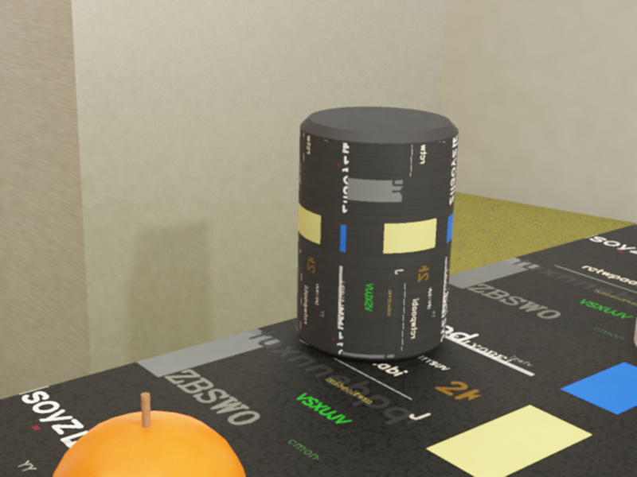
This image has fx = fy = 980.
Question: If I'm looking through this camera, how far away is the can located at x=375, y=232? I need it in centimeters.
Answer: About 43.4 centimetres

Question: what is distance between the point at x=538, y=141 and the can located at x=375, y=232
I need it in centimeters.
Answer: About 266.3 centimetres

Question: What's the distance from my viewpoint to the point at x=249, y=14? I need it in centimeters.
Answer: About 112.1 centimetres

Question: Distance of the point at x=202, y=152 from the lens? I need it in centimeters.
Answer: About 112.7 centimetres

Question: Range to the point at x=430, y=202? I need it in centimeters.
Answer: About 43.8 centimetres

